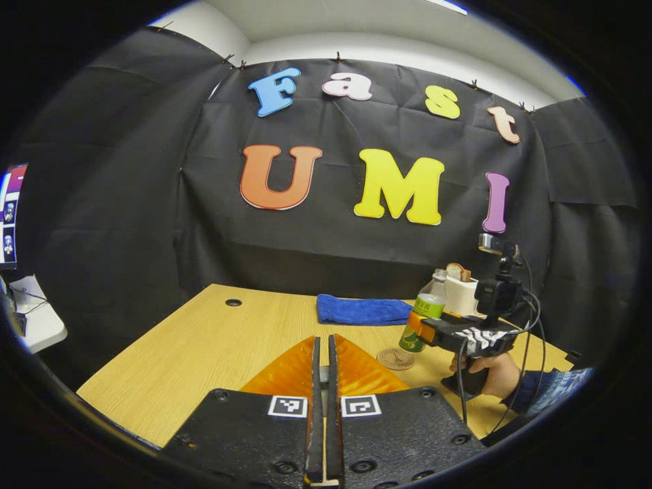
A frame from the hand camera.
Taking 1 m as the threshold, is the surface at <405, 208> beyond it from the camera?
Nope
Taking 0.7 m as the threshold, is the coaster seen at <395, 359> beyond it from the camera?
Nope
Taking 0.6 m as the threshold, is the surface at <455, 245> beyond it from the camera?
Yep
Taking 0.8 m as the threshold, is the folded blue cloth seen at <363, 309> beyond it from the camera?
Nope
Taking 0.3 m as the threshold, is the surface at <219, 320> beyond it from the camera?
Yep
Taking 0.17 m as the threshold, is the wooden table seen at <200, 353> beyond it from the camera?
Yep
